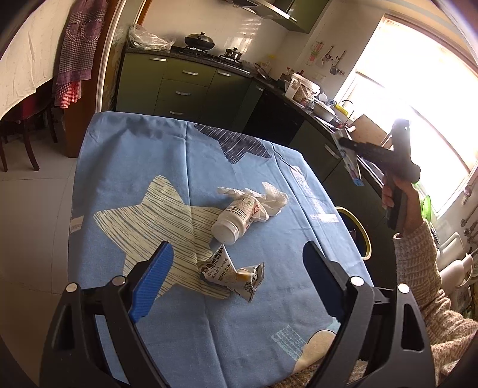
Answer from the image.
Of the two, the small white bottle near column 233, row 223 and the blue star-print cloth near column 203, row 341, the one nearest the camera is the blue star-print cloth.
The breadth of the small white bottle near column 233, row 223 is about 4.3 cm.
